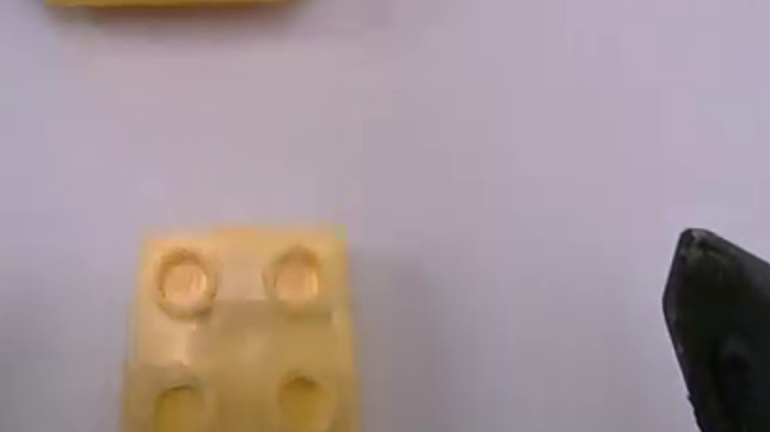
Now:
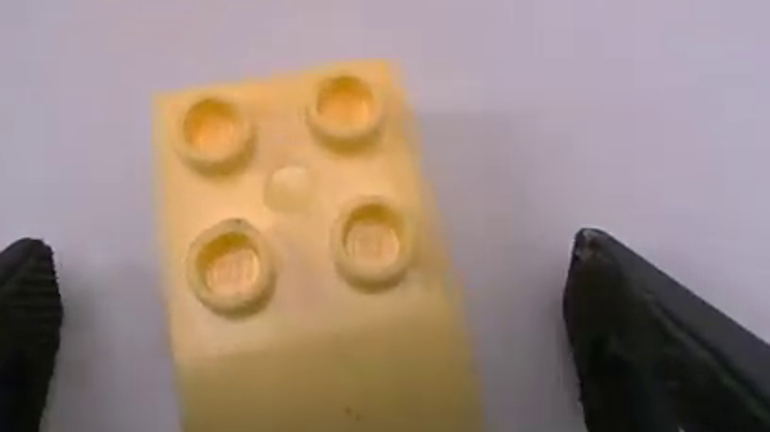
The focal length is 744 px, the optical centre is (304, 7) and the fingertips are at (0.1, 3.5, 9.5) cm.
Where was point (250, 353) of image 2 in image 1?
out of view
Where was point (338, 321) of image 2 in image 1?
out of view
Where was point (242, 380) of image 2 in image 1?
out of view
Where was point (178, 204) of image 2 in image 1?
[146, 347]
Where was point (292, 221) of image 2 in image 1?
[238, 376]
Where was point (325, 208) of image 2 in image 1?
[267, 369]
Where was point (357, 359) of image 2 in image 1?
out of view
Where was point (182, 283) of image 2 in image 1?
[138, 423]
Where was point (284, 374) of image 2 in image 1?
out of view
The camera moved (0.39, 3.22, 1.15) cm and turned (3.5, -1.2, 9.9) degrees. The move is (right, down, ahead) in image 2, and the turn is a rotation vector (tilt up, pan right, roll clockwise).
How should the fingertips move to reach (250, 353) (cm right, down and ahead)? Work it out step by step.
In image 1: out of view, so can't triangulate
Depth: about 7.8 cm
Right of the camera = (x - centre x) * depth / focal length = (250 - 304) * 7.8 / 744 = -0.6 cm
Down from the camera = (y - centre y) * depth / focal length = (353 - 7) * 7.8 / 744 = 3.6 cm
Offset = (right, down, depth) - fingertips = (-0.6, 3.6, 7.8) - (0.1, 3.5, 9.5) = (-0.7, 0.1, -1.7) cm
Between the fingers? yes
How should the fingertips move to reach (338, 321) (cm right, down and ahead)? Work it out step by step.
In image 1: out of view, so can't triangulate
Depth: about 7.9 cm
Right of the camera = (x - centre x) * depth / focal length = (338 - 304) * 7.9 / 744 = 0.4 cm
Down from the camera = (y - centre y) * depth / focal length = (321 - 7) * 7.9 / 744 = 3.3 cm
Offset = (right, down, depth) - fingertips = (0.4, 3.3, 7.9) - (0.1, 3.5, 9.5) = (0.3, -0.2, -1.6) cm
Between the fingers? yes
